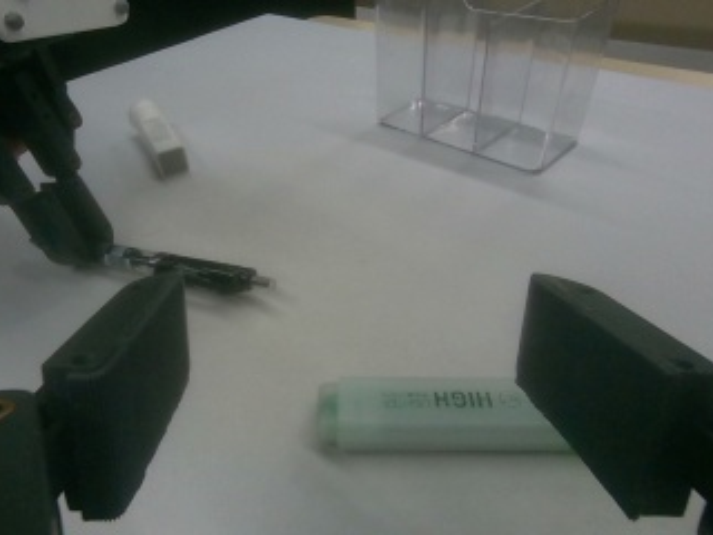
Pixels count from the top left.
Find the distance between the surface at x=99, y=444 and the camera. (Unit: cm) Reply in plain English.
About 6.1 centimetres from the camera.
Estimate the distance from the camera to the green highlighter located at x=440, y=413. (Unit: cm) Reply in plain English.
Roughly 16.2 centimetres.
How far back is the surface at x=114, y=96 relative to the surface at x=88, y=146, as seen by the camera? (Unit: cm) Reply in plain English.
Roughly 7.6 centimetres.
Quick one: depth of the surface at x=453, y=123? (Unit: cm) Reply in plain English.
It's roughly 32.0 centimetres from the lens.
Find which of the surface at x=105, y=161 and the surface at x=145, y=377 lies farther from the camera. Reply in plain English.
The surface at x=105, y=161 is further.
